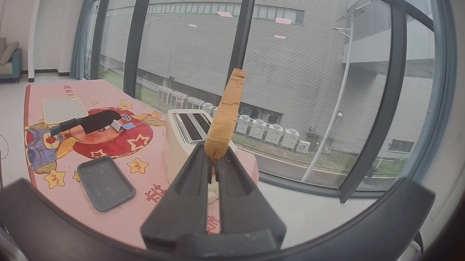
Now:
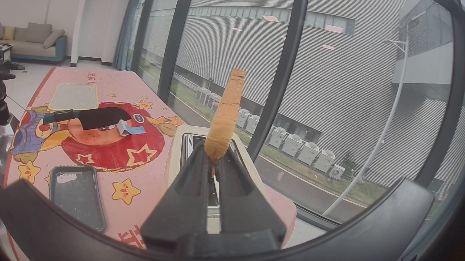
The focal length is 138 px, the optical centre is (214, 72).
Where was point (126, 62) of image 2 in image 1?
[84, 70]
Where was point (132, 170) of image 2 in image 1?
[137, 152]
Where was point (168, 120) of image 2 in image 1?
[149, 115]
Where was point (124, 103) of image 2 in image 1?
[109, 107]
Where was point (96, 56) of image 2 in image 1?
[53, 67]
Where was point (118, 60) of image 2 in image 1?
[76, 69]
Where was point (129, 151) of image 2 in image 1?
[129, 141]
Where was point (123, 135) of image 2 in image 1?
[119, 131]
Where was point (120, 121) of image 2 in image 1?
[114, 121]
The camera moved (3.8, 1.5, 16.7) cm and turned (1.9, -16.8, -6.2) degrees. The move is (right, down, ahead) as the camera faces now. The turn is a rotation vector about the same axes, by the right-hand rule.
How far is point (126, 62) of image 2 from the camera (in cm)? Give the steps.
Match in image 1: (84, 70)
Lens distortion: too large to triangulate
Estimated depth ≈ 332.5 cm
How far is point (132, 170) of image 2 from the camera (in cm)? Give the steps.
Match in image 1: (137, 152)
Lens distortion: too large to triangulate
Estimated depth ≈ 25.7 cm
